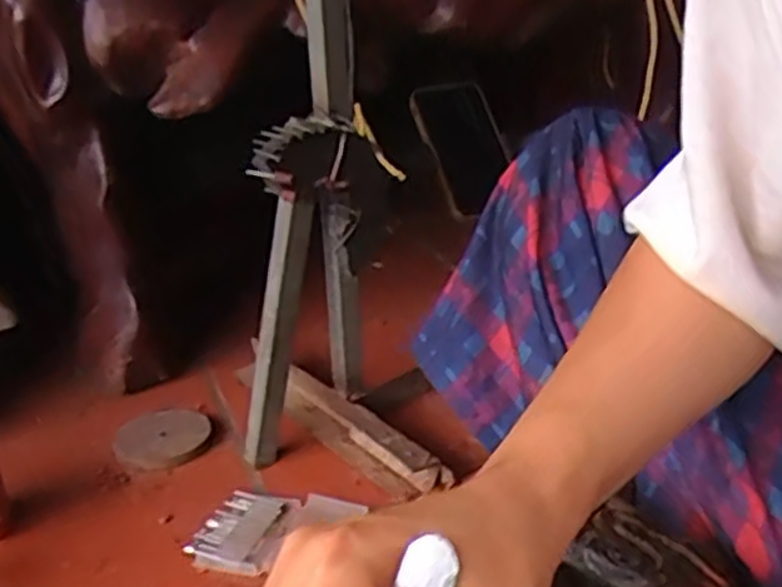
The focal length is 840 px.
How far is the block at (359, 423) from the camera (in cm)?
83.8
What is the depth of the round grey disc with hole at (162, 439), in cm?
89.6
